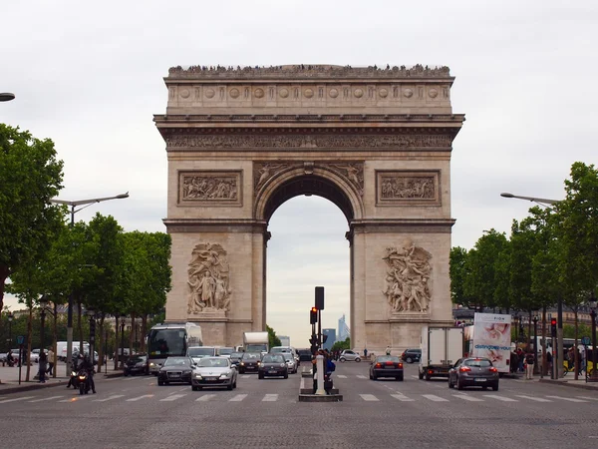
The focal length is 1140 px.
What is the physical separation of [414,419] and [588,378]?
111 ft

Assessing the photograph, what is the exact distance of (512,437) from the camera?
23281 millimetres

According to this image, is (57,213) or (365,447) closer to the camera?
(365,447)

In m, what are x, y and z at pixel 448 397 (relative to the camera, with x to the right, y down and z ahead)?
(5.39, 6.26, 41.28)

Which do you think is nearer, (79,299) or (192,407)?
(192,407)

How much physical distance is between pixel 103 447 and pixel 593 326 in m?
39.8

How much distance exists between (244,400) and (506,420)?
40.9 ft

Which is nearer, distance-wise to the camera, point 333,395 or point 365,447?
point 365,447

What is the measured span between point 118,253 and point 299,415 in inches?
1681

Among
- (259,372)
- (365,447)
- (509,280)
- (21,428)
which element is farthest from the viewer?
(509,280)

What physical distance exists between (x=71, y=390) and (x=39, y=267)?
11314mm

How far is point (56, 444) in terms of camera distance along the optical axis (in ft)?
72.3

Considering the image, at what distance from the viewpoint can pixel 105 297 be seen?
7088 centimetres

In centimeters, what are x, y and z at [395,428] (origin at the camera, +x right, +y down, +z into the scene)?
(217, 460, 2573)

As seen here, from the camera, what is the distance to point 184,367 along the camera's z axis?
181ft

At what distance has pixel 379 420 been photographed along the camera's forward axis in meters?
28.4

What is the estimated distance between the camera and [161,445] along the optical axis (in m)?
21.5

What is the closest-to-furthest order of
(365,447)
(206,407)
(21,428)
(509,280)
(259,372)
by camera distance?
(365,447) < (21,428) < (206,407) < (259,372) < (509,280)

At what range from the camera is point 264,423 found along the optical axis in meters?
27.2

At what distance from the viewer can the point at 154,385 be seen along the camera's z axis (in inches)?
2172

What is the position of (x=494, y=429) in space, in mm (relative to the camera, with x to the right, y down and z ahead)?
(4351, 4550, 25344)

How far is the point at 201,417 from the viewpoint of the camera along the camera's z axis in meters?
29.4

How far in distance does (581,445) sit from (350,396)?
807 inches
